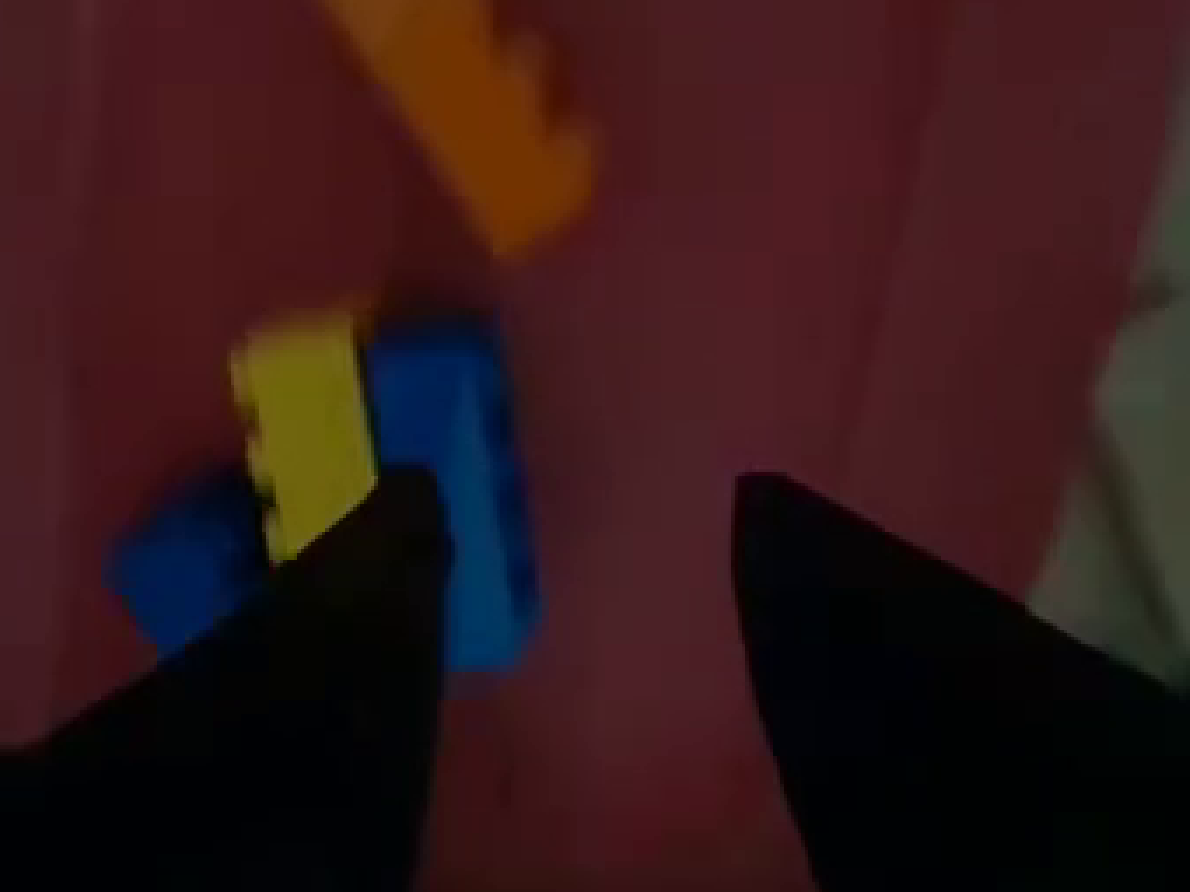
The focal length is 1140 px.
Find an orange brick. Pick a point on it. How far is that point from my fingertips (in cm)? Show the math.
Where the fingertips would meet: pixel (606, 529), depth ≈ 11.0 cm
Orange brick: pixel (439, 61), depth ≈ 19.1 cm
Forward = object depth - fingertip depth = 19.1 - 11.0 = 8.1 cm
Right of the fingertips ≈ -2.1 cm
Down from the fingertips ≈ -6.5 cm
Total distance = sqrt(forward^2 + right^2 + down^2) = sqrt(8.1^2 + (-2.1)^2 + (-6.5)^2) = 10.6 cm
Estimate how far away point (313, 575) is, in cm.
8.0
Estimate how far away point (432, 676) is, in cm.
8.9
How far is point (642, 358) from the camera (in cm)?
23.7
